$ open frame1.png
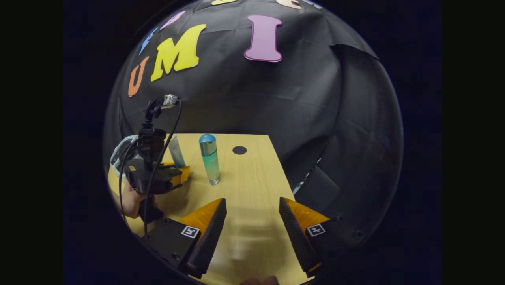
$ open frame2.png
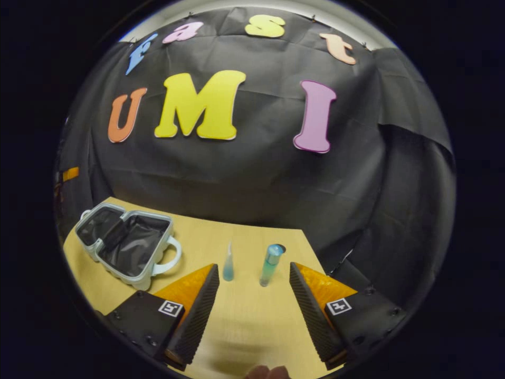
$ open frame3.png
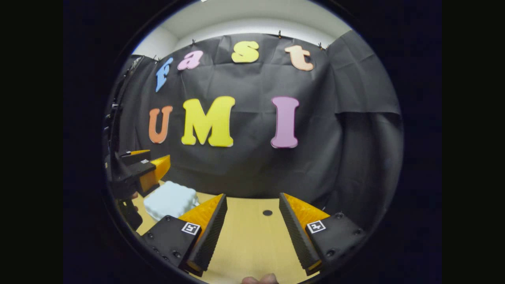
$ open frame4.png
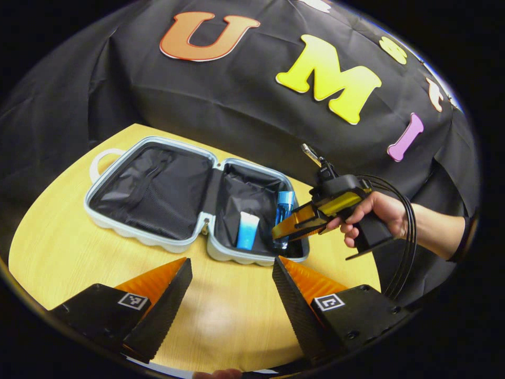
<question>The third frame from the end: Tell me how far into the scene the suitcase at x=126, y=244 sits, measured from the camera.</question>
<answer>41.9 cm.</answer>
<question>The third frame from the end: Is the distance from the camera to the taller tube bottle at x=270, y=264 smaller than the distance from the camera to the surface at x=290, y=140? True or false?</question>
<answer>True.</answer>
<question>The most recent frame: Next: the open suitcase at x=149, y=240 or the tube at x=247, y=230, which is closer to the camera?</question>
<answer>The open suitcase.</answer>
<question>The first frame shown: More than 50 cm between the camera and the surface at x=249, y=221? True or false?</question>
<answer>False.</answer>
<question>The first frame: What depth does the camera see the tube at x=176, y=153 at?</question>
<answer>27.5 cm.</answer>
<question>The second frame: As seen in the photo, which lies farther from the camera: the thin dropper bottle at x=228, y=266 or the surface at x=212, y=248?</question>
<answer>The surface at x=212, y=248.</answer>
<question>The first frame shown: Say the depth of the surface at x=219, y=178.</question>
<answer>31.6 cm.</answer>
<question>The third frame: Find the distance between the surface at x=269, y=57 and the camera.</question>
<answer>67.5 cm.</answer>
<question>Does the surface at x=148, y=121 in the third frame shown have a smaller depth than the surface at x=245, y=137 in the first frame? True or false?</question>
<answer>False.</answer>
